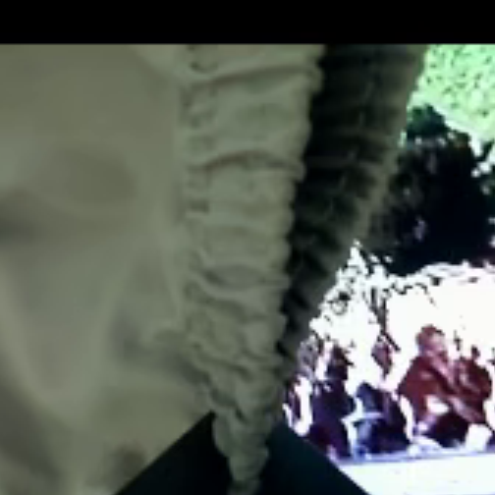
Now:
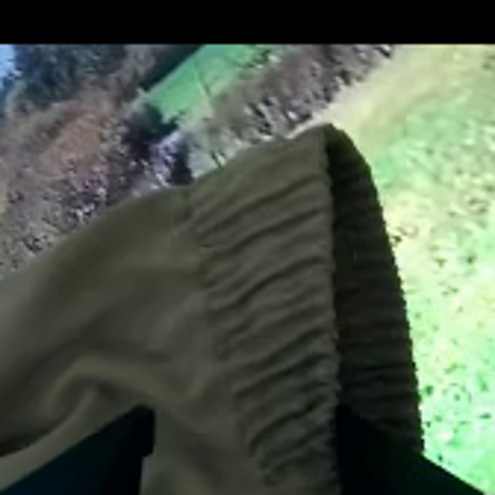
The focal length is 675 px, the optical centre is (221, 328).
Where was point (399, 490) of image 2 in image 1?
on the gripper
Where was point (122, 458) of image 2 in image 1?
on the gripper
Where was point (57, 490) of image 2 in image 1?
on the gripper
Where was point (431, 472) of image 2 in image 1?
on the gripper
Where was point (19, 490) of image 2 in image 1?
on the gripper
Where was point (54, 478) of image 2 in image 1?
on the gripper
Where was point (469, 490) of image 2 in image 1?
on the gripper
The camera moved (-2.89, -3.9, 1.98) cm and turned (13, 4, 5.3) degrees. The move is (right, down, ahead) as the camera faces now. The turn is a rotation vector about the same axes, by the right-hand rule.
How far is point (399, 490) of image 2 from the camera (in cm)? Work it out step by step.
Match in image 1: it moves with the camera, so can't triangulate
Depth by eye ~ 14.3 cm
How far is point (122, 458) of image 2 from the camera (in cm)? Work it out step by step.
Match in image 1: it moves with the camera, so can't triangulate
Depth by eye ~ 16.5 cm
